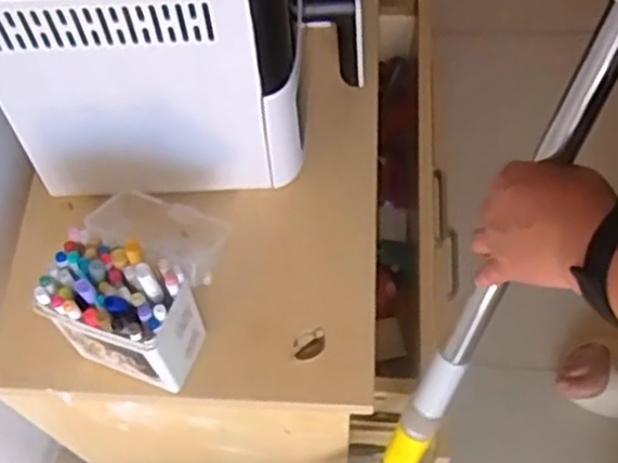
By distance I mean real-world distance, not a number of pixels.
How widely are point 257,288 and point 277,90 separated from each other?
0.195m

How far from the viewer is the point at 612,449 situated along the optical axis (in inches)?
45.82

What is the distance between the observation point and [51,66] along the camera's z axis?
0.602 m

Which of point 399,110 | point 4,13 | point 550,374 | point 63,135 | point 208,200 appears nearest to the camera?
point 4,13

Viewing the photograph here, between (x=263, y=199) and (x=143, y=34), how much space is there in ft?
0.803

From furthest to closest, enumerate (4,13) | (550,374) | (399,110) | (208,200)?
(550,374)
(399,110)
(208,200)
(4,13)

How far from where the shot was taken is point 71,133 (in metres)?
0.685

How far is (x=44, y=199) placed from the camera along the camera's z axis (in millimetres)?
775

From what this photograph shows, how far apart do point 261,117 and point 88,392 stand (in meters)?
0.289

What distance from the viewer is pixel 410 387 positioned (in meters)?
0.743

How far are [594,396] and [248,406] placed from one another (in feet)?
1.884

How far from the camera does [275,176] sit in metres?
0.748

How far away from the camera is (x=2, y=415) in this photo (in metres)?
0.835

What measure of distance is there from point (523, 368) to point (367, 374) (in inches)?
20.79

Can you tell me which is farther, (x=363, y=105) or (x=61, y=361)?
(x=363, y=105)

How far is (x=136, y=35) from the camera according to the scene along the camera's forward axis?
1.897ft

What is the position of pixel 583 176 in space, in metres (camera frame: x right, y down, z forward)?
(0.168, -0.033, 0.492)

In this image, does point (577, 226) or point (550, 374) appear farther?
point (550, 374)

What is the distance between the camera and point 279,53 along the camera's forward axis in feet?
2.064

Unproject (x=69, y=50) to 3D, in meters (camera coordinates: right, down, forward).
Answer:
(-0.180, -0.136, 0.589)

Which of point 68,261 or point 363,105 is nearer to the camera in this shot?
point 68,261

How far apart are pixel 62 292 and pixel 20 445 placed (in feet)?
1.208

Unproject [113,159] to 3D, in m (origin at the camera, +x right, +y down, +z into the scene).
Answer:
(-0.180, -0.066, 0.722)
